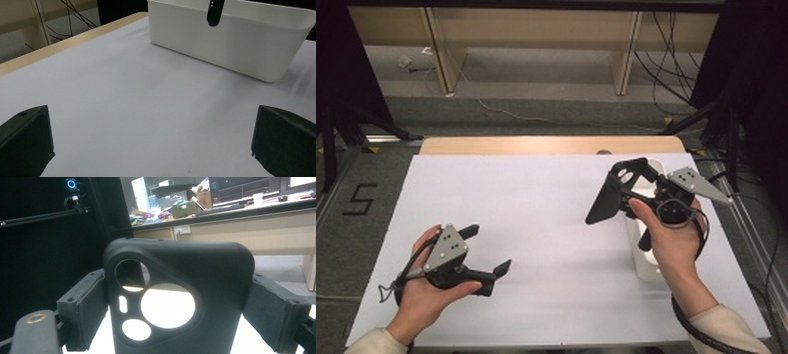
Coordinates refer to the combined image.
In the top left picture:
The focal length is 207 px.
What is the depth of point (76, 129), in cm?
27.1
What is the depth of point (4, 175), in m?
0.061
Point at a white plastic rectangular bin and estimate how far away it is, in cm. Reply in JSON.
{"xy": [238, 41], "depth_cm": 32.7}
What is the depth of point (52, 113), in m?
0.296
